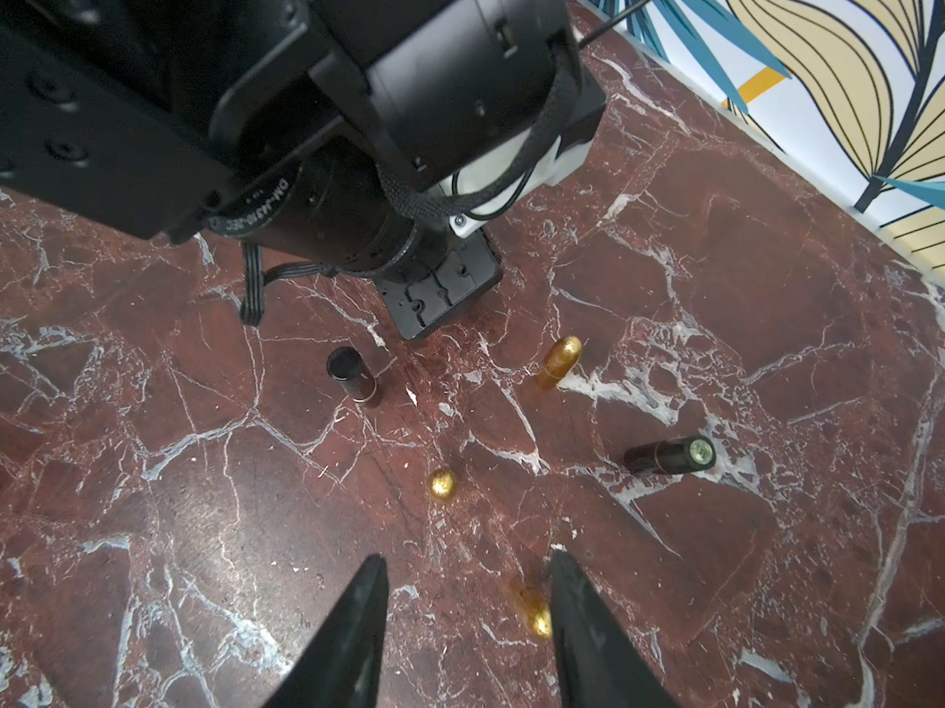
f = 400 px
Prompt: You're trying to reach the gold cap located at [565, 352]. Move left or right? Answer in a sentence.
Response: The gold cap located at [565, 352] lies to the gripper's right.

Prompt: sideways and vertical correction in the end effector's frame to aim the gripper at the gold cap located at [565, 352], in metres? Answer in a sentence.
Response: It's 0.059 m right and 0.024 m down in the gripper's frame.

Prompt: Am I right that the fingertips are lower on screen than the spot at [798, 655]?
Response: No.

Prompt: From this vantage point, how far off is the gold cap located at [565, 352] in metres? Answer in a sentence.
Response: The distance between the camera and the gold cap located at [565, 352] comes out to 0.247 m.

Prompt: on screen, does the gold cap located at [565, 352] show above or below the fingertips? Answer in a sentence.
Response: The gold cap located at [565, 352] appears above the fingertips in the picture.

